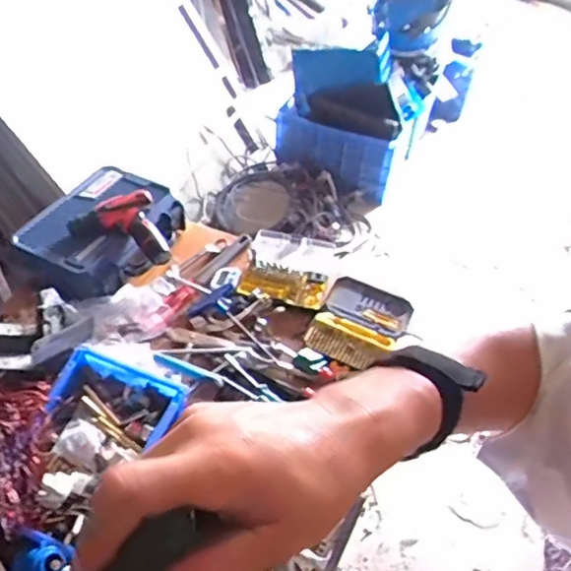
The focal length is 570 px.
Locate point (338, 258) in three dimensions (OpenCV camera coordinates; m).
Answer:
(0.238, -0.122, 2.568)

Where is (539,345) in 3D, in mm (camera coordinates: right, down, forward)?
(174, 41, 389)

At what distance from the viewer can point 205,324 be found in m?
1.202

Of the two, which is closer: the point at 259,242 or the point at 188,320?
the point at 188,320

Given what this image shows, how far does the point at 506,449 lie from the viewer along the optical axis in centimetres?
43.1

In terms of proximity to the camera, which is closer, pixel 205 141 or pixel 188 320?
pixel 188 320

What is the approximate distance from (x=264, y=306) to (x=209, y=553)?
1.047 meters

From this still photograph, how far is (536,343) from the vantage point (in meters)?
0.384

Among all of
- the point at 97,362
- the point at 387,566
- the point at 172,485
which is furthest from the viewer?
the point at 387,566

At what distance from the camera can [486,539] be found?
66.00 inches

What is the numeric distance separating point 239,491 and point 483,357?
207 millimetres

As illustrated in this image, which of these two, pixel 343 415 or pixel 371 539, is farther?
pixel 371 539

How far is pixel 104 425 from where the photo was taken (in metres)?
0.966

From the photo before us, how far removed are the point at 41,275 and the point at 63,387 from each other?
11.76 inches

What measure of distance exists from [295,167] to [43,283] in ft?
5.578

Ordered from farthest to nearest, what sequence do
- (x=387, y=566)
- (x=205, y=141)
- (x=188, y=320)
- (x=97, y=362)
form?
(x=205, y=141)
(x=387, y=566)
(x=188, y=320)
(x=97, y=362)

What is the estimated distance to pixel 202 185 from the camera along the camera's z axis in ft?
9.022

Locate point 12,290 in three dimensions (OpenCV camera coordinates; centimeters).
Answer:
(-68.3, 1.4, 142.2)

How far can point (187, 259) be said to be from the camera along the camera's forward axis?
1399mm

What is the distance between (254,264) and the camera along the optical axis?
1359 millimetres

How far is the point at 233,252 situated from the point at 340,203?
1584 millimetres

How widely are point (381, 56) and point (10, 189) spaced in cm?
175.7

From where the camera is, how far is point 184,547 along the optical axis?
9.41 inches
